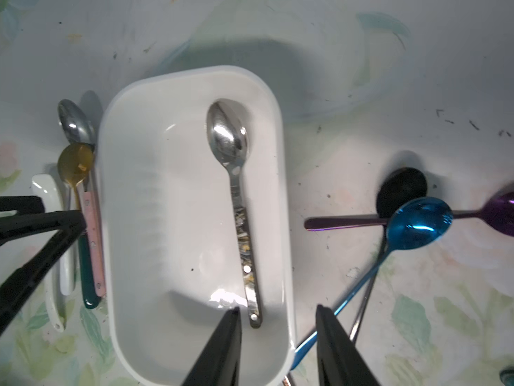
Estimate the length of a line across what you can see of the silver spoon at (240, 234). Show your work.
True size ≈ 21.4 cm
Edges: (222, 101), (254, 328)
Size in pixels = √((254 - 222)² + (328 - 101)²) = 229 px
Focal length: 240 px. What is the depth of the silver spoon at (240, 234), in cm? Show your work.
Distance from the camera = focal length · true size / size in pixels = 240 · 21.4 / 229 = 22.4 cm
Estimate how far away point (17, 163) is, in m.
0.307
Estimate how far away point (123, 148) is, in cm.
23.1
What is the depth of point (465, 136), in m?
0.212
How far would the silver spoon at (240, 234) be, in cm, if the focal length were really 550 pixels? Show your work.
Distance from the camera = focal length · true size / size in pixels = 550 · 21.4 / 229 = 51.4 cm
